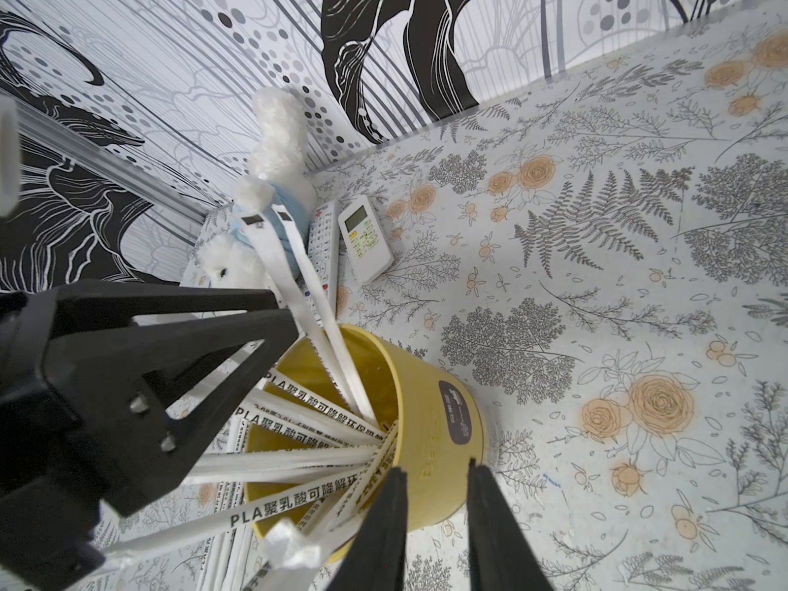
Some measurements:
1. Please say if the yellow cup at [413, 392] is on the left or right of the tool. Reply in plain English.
I'd say left.
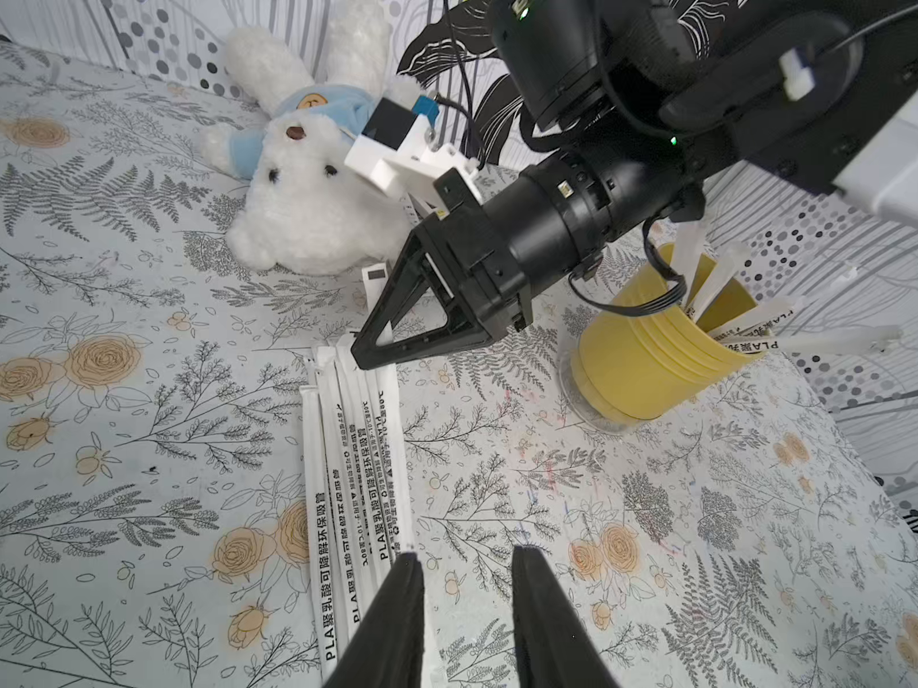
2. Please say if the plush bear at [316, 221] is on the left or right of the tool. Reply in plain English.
I'd say left.
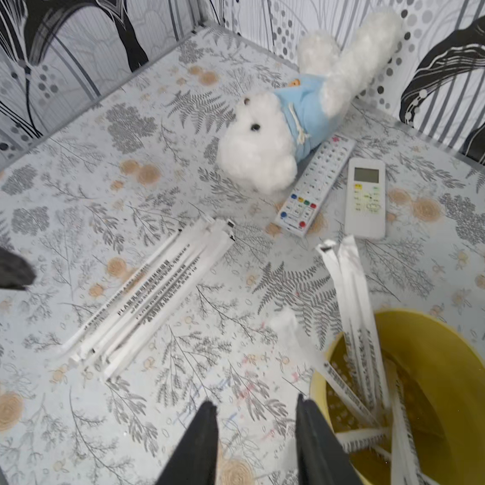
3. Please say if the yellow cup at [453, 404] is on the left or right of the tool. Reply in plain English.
I'd say right.
